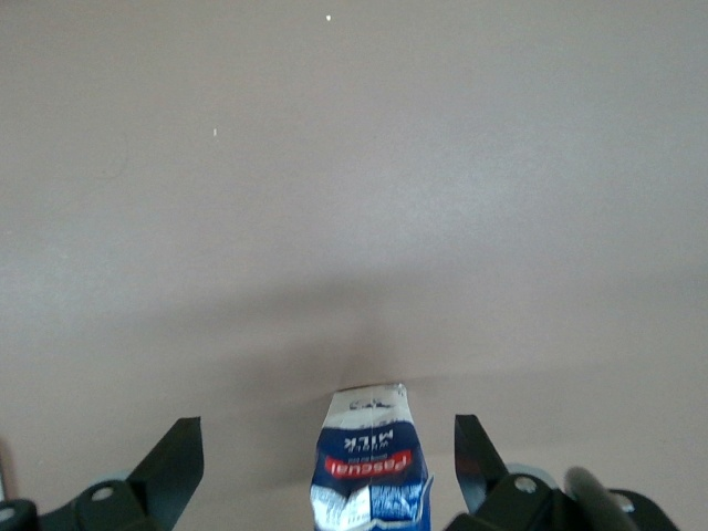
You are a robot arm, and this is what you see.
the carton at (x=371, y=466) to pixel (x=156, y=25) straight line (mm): 449
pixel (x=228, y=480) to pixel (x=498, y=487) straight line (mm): 416
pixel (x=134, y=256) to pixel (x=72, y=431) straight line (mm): 203
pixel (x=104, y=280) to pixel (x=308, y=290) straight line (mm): 214
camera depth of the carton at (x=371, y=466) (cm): 26.6
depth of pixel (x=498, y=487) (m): 0.106
